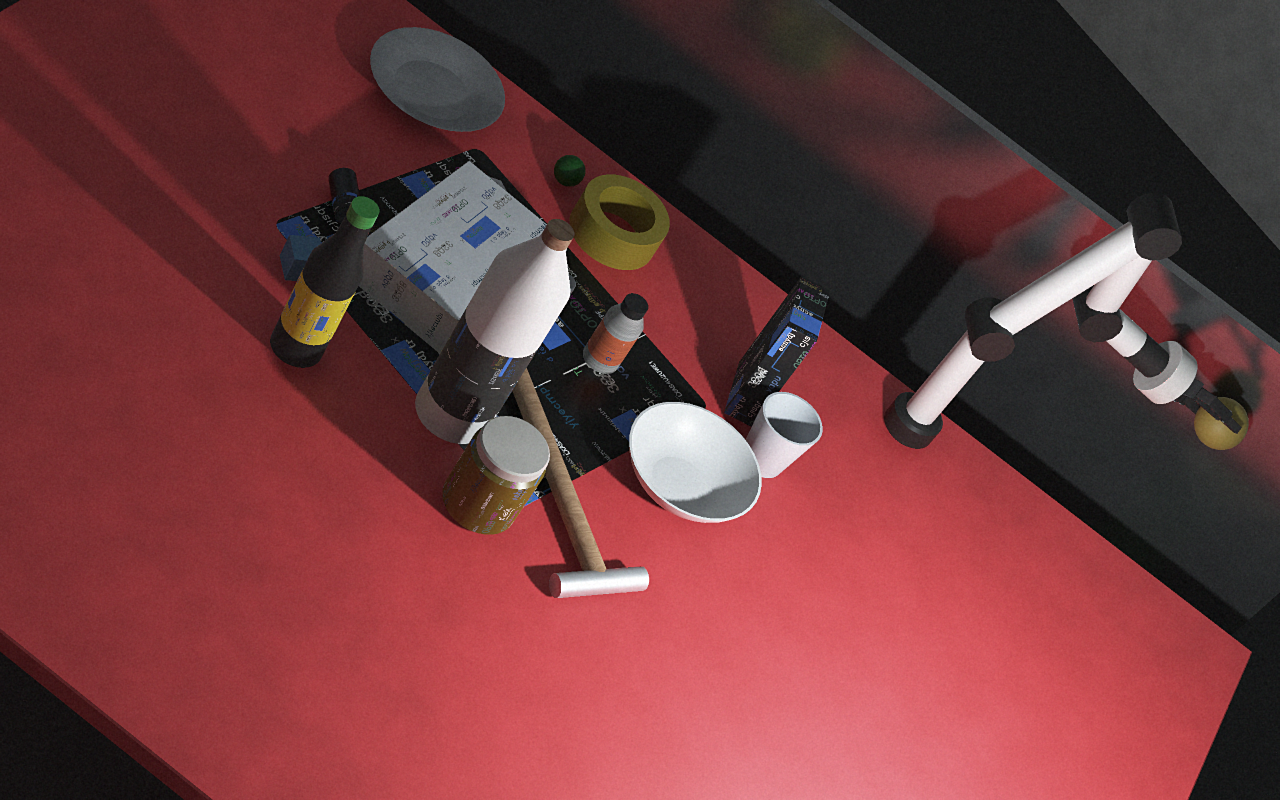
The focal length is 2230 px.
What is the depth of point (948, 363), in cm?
268.8
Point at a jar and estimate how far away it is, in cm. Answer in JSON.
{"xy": [496, 475], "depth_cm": 232.0}
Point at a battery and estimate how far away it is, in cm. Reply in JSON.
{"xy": [342, 191], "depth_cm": 257.9}
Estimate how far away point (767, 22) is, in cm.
285.2
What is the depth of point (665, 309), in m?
2.736
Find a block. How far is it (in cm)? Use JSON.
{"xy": [296, 255], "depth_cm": 247.6}
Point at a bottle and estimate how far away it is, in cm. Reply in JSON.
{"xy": [497, 335], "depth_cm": 232.6}
